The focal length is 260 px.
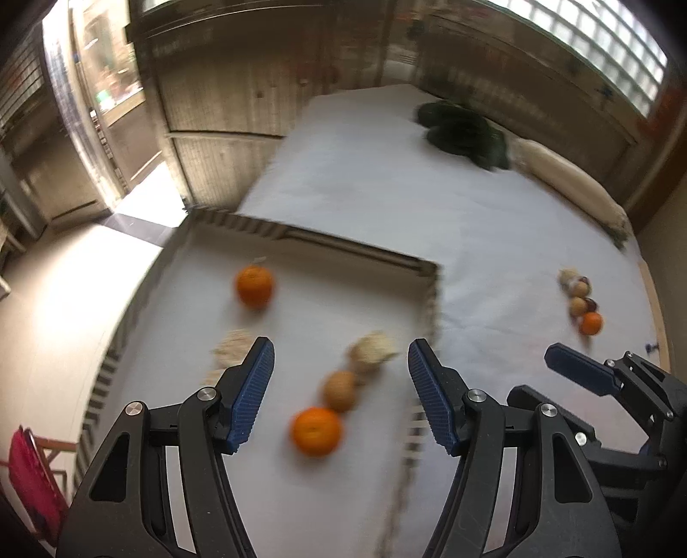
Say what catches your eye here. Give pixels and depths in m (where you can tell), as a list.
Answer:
- long white radish (571, 180)
- shallow tray (357, 249): 0.205 m
- red chair (30, 472)
- tan round fruit (340, 389): 0.153 m

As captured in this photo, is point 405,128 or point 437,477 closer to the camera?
point 437,477

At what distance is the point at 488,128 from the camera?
1.013ft

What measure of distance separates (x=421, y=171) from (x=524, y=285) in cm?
19.2

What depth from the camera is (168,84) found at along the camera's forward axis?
1.791 feet

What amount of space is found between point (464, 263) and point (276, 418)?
21.9cm

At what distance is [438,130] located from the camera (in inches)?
14.18

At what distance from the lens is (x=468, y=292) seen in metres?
0.228

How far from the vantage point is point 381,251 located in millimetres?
201

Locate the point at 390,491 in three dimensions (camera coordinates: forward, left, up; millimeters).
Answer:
(139, -35, -147)

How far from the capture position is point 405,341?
197mm

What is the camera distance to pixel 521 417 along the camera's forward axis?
0.216ft

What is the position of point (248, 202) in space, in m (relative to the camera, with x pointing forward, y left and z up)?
(0.277, 0.103, 0.087)

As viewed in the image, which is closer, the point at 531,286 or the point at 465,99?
the point at 531,286

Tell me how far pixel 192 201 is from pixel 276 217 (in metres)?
1.057

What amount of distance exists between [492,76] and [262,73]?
0.563 metres

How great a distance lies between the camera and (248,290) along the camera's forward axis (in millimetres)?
180
